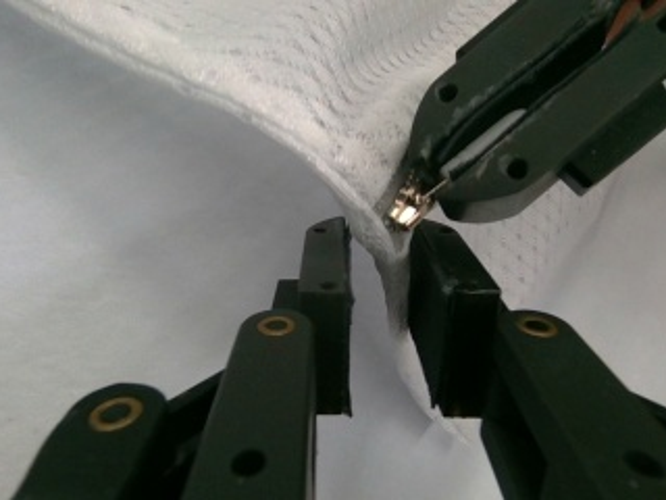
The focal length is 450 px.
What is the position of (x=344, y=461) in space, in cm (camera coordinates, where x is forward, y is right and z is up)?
(11.8, 0.3, -5.6)

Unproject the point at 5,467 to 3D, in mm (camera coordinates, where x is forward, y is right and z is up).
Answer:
(90, -66, -44)

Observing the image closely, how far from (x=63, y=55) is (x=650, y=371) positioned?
23.2 cm

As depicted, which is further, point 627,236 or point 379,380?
point 627,236

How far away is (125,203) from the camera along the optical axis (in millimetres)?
115

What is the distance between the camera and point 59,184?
109 millimetres

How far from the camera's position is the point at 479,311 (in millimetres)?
65

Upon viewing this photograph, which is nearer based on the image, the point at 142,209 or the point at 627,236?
the point at 142,209

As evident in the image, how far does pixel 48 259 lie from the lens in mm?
104

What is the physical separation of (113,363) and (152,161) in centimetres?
5.3

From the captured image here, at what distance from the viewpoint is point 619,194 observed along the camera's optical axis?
21.0cm

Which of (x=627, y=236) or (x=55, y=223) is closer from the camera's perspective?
(x=55, y=223)

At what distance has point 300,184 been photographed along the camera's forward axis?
0.450ft

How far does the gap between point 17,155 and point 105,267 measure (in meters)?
0.034

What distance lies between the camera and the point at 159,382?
0.106 metres

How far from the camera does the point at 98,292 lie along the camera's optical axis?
106 millimetres

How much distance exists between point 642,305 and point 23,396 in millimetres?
221
